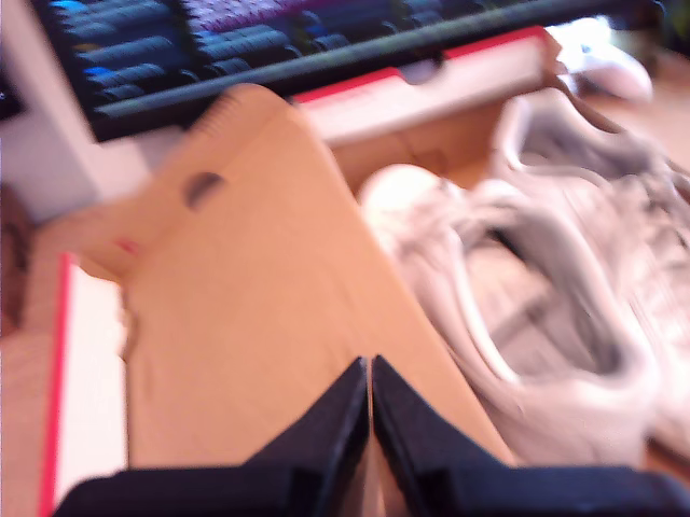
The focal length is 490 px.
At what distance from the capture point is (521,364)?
27.4 centimetres

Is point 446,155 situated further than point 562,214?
Yes

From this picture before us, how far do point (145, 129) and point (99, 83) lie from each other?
42mm

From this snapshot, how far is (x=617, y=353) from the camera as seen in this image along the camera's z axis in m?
0.225

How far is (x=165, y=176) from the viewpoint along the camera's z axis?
1.246ft

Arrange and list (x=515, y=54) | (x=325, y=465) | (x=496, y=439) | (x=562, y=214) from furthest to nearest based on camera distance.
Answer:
1. (x=515, y=54)
2. (x=562, y=214)
3. (x=496, y=439)
4. (x=325, y=465)

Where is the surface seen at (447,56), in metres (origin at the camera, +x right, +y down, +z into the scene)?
(0.071, -0.166, 0.382)

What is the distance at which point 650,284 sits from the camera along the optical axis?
26.5 centimetres

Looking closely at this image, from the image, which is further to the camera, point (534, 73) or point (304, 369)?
point (534, 73)

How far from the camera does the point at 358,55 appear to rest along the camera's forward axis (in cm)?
39.0

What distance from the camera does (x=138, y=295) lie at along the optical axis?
1.231 ft

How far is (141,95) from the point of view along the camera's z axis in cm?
36.1

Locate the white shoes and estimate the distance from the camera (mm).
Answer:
(539, 324), 281 mm

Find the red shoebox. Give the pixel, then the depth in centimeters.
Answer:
[431, 81], 38.7 centimeters

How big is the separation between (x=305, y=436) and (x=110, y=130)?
0.355m

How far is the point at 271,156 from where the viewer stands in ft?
1.129

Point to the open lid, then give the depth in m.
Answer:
(238,303), 0.291 m

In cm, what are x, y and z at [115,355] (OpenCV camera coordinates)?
(-16.6, 6.0, 33.7)

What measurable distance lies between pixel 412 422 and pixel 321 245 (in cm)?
18.0

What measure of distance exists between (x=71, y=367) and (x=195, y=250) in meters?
0.108
